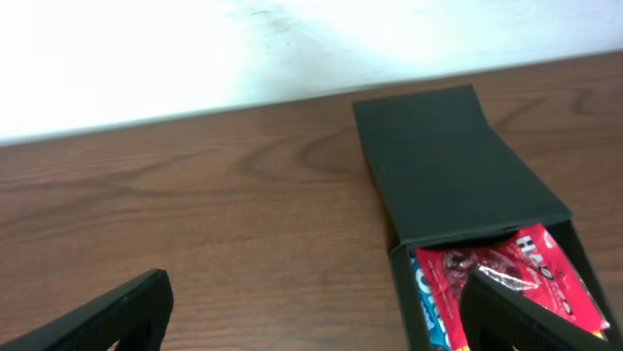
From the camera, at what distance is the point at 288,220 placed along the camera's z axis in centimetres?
44.2

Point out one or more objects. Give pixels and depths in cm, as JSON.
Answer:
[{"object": "white wall", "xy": [195, 49], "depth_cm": 43.3}]

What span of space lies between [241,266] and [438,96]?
0.397m

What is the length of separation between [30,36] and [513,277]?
0.630 m

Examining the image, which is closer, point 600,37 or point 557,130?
point 557,130

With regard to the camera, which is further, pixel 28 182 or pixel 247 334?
pixel 28 182

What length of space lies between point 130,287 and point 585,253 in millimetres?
434

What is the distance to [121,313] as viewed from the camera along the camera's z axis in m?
0.072

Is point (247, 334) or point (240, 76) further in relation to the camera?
point (240, 76)

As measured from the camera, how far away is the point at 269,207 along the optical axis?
450mm

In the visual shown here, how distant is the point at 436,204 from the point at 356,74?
25.2cm

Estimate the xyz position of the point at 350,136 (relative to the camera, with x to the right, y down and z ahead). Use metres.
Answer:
(0.057, -0.060, 0.488)

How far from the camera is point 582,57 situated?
536 mm

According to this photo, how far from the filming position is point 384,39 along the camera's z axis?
0.464 meters

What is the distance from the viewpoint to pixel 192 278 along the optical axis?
16.39 inches

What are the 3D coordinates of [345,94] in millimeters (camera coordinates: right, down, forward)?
(51, -133, 518)

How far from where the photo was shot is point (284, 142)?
19.14 inches

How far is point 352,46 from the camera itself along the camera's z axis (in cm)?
46.7
